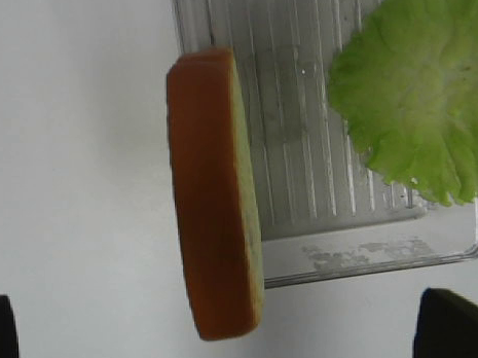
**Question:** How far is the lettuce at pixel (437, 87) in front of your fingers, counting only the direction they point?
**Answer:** 6.0 inches.

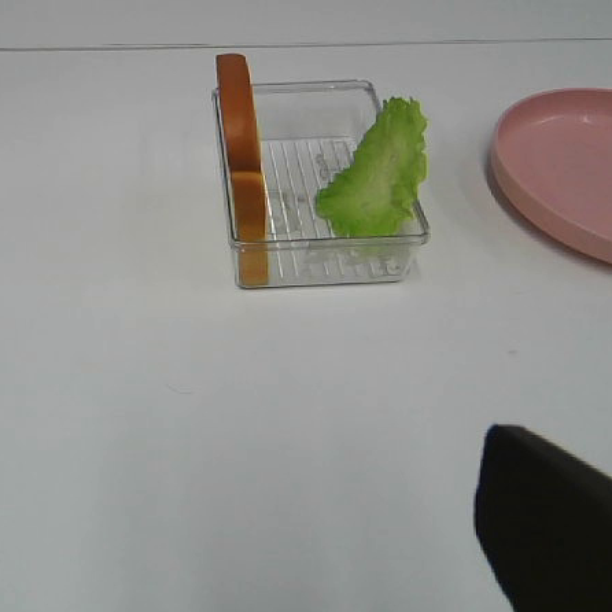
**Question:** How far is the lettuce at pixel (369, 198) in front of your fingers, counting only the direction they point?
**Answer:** 16.1 inches.

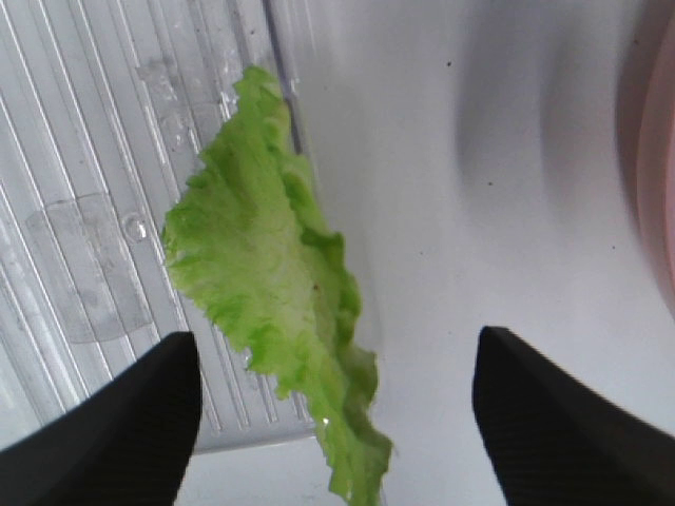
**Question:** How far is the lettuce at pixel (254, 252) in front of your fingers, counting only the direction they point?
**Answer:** 1.9 inches.

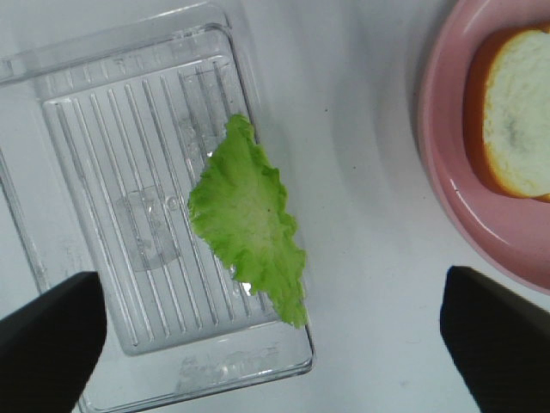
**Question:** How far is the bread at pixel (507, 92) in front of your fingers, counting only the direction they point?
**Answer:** 5.0 inches.

